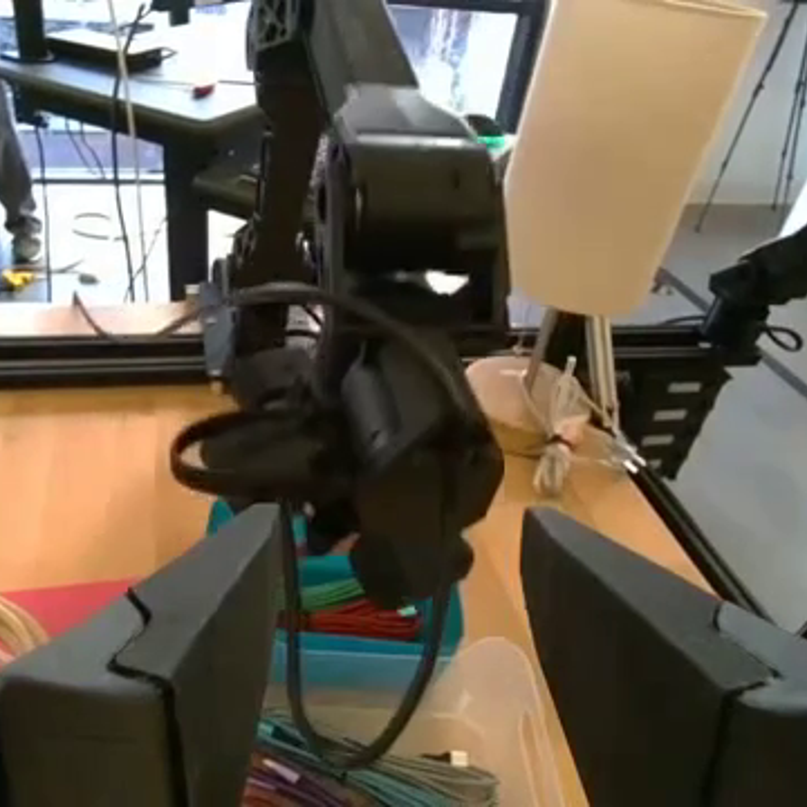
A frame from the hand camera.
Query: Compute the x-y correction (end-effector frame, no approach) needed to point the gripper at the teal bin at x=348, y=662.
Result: left by 0.0 in; down by 10.4 in
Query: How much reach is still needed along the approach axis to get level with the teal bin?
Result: roughly 11.7 in
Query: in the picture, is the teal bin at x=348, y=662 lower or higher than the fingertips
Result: lower
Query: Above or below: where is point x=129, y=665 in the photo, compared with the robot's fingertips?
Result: below
